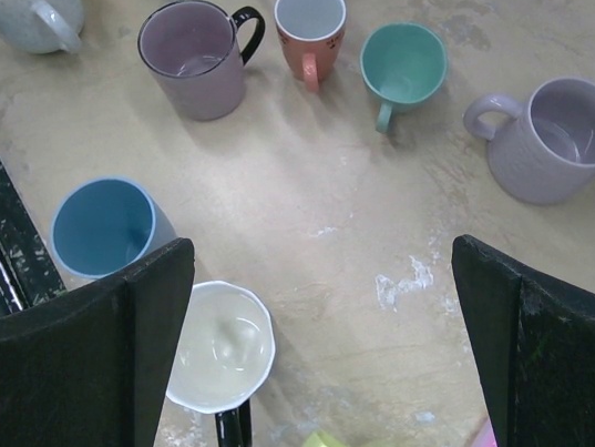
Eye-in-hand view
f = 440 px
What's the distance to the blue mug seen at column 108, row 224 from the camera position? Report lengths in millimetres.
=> 374 millimetres.
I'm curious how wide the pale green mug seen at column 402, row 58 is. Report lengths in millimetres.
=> 82 millimetres.
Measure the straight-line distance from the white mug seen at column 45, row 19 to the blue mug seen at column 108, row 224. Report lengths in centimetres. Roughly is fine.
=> 22 centimetres.
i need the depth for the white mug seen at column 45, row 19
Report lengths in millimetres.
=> 417 millimetres.
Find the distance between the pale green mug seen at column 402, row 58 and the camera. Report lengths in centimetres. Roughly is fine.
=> 47 centimetres.
